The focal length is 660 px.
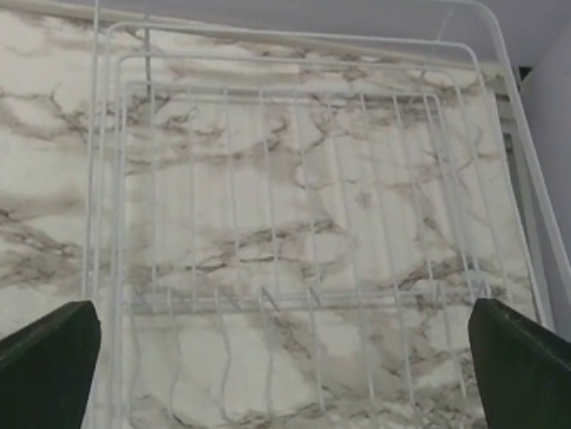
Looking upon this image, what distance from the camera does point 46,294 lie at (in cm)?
47.2

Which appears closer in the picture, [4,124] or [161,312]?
[161,312]

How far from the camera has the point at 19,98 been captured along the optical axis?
1.791 feet

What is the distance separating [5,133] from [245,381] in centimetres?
27.3

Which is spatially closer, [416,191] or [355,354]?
[355,354]

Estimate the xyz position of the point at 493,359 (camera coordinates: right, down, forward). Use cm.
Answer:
(4.2, 2.9, 13.1)

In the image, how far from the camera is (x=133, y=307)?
47.9 centimetres

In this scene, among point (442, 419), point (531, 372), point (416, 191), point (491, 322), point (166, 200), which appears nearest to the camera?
point (531, 372)

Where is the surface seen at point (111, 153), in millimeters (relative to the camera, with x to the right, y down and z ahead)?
(-141, -49, 538)

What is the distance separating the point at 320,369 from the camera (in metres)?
0.48

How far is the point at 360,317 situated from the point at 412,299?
48 millimetres

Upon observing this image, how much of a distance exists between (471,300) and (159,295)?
0.25m

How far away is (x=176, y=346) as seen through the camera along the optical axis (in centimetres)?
47.1

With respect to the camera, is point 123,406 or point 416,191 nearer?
point 123,406

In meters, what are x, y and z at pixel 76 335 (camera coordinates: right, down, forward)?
(-0.044, 0.026, 0.139)

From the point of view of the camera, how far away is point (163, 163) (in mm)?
540

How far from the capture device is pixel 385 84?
625 mm

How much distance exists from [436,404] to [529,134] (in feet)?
1.05

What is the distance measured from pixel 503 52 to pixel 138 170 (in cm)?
38.3

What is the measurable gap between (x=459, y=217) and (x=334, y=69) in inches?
7.19

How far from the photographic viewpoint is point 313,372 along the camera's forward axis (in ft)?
1.57

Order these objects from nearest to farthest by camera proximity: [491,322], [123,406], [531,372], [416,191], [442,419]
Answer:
[531,372], [491,322], [123,406], [442,419], [416,191]

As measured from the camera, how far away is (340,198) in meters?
0.55
